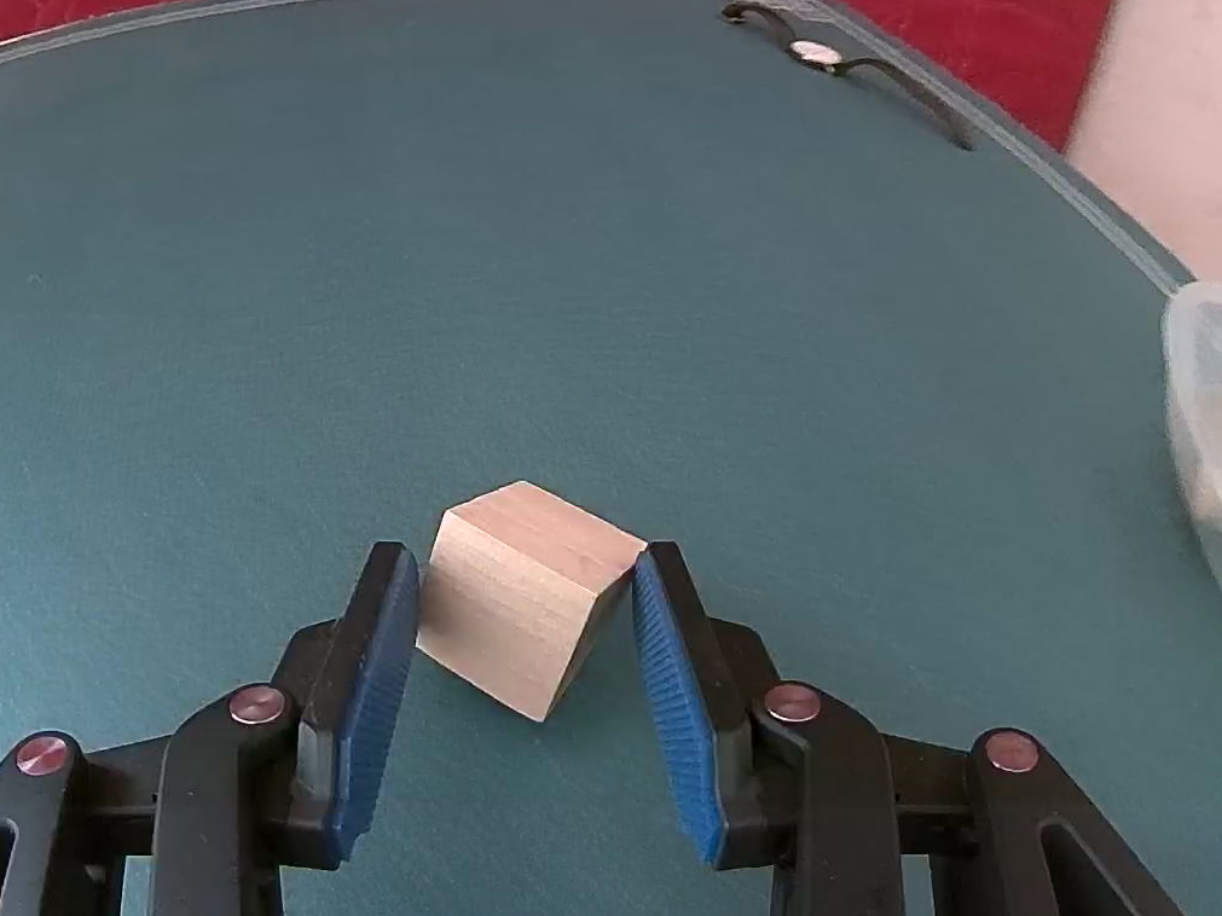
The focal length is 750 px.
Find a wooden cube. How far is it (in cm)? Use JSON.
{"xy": [536, 614], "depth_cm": 11.8}
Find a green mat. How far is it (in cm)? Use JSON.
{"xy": [167, 366], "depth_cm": 19.0}
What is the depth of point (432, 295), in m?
0.218
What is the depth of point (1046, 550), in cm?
16.4
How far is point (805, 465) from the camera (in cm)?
18.2
